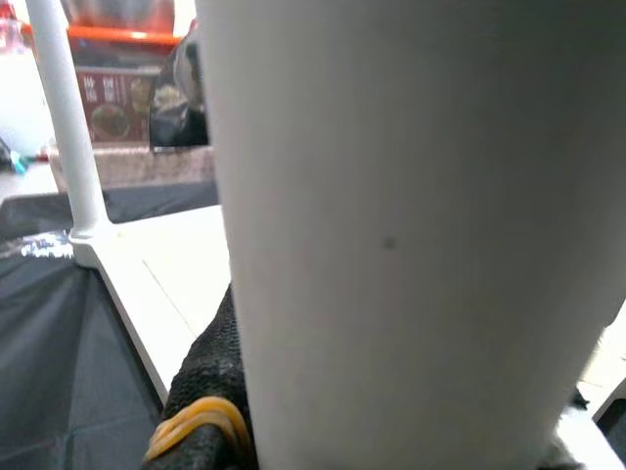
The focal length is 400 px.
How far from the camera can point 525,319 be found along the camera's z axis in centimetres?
5.0

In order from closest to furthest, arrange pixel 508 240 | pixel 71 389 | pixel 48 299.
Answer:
pixel 508 240
pixel 71 389
pixel 48 299

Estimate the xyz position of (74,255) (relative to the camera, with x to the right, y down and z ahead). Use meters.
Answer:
(-0.301, 0.030, 0.496)

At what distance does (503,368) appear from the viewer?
5.3 centimetres

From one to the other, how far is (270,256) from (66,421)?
1.113 feet

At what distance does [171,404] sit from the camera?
0.066 metres

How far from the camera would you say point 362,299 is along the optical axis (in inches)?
1.98

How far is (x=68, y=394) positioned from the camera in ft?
1.068

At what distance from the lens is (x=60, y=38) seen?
0.407 metres

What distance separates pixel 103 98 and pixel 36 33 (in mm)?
701

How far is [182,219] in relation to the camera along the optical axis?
1.847ft

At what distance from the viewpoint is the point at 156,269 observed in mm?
440

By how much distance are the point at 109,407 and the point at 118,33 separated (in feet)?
3.261

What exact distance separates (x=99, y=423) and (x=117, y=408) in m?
0.016

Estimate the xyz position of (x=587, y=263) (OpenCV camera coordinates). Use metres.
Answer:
(0.033, 0.004, 0.048)

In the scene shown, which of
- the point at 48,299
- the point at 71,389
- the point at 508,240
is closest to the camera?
the point at 508,240

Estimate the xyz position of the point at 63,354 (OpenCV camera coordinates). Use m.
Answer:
(-0.232, 0.114, 0.365)

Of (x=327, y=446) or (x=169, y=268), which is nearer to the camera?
(x=327, y=446)

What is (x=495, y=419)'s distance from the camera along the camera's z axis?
5.7 centimetres

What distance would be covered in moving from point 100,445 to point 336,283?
1.048 ft

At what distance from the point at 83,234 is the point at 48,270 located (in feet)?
0.212

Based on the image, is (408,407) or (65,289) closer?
(408,407)

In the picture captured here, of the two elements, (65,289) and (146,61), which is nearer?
(65,289)
